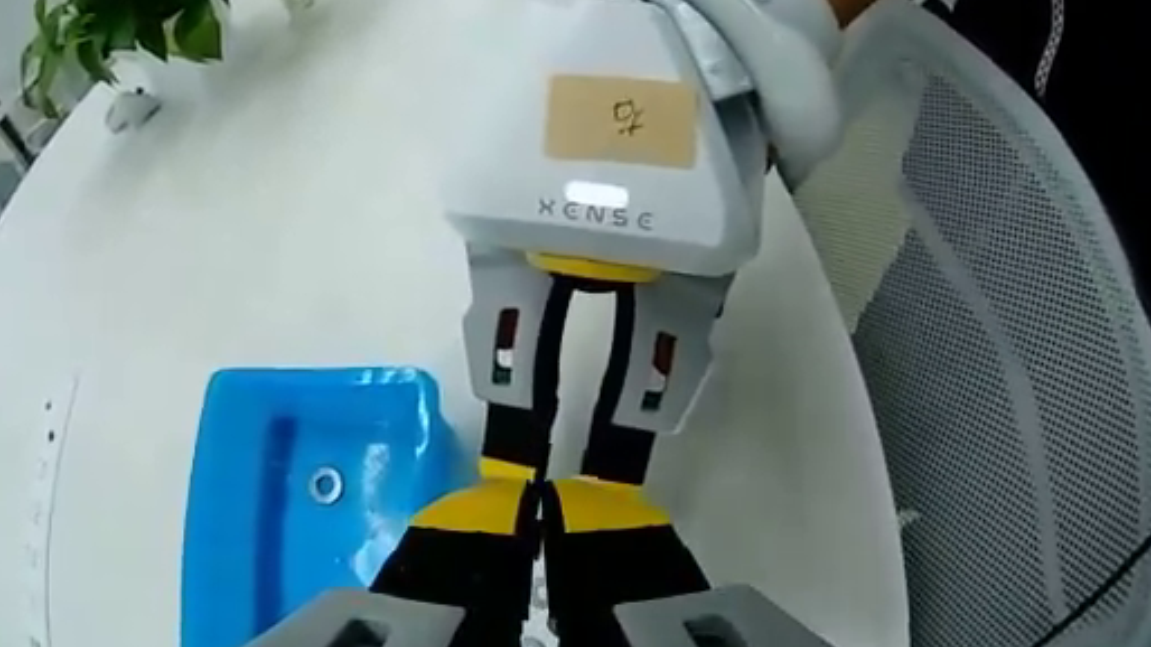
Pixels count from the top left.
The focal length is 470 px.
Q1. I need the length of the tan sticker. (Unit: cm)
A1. The true length of the tan sticker, not its pixel size, is 2.4 centimeters.

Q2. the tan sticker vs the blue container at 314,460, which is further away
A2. Comparing how far the tan sticker and the blue container at 314,460 are from the camera, the farther is the blue container.

